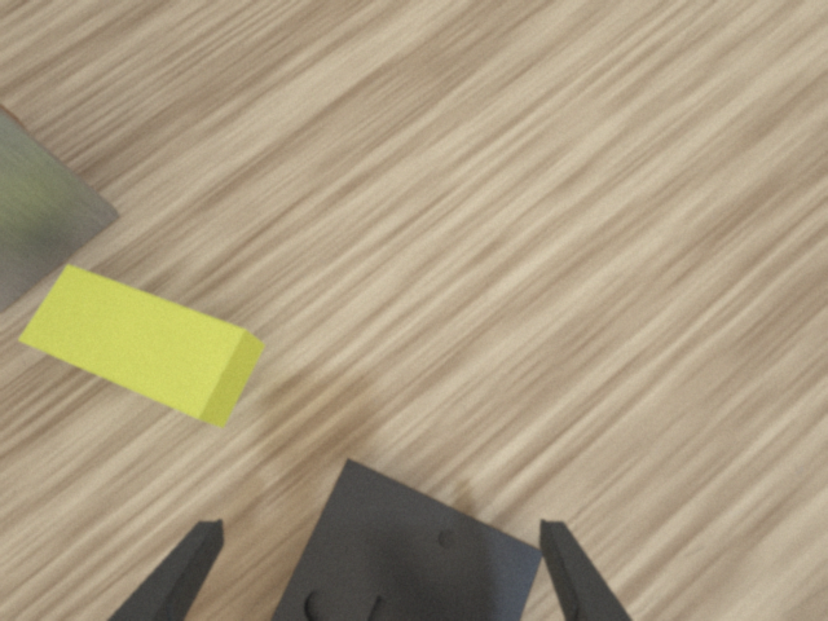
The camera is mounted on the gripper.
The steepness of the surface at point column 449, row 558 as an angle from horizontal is 0 deg.
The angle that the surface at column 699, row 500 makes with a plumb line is 90 deg.
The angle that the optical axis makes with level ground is 66 deg.
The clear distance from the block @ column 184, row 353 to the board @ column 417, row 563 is 6.2cm.
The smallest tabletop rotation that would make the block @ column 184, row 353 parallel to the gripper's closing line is 22 deg.
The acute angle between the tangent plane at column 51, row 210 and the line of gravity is 10 deg.
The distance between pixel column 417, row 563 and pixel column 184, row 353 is 13.2cm.
